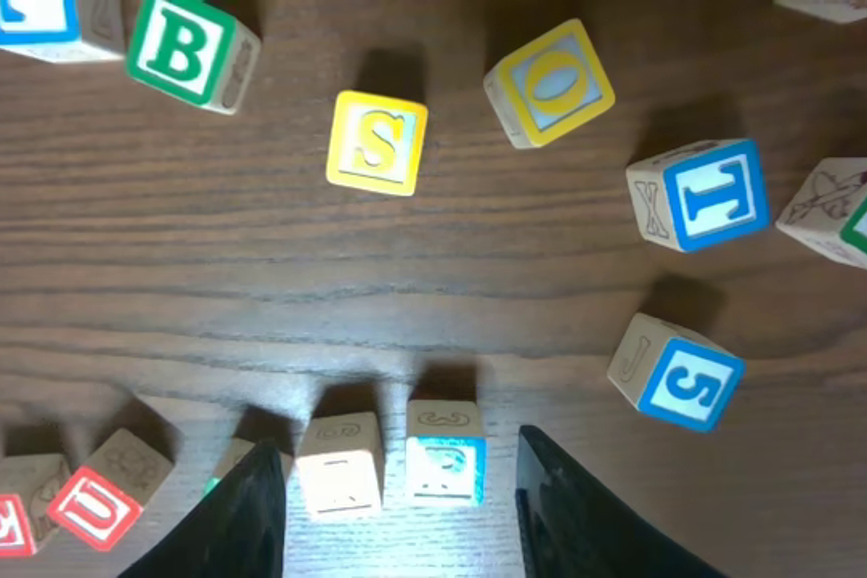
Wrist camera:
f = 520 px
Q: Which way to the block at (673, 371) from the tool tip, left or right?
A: right
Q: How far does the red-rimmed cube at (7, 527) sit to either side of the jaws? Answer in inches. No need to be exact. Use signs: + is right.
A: -6
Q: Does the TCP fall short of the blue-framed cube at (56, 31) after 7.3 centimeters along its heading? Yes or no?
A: Yes.
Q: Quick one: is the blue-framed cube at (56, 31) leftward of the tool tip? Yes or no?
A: Yes.
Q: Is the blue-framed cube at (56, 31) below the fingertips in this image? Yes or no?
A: No.
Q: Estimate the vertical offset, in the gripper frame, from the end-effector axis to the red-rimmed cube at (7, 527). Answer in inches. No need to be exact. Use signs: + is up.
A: -4
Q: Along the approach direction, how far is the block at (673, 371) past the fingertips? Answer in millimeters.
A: 84
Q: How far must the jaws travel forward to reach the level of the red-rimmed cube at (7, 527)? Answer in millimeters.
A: 79
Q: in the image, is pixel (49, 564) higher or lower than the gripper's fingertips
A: Lower.
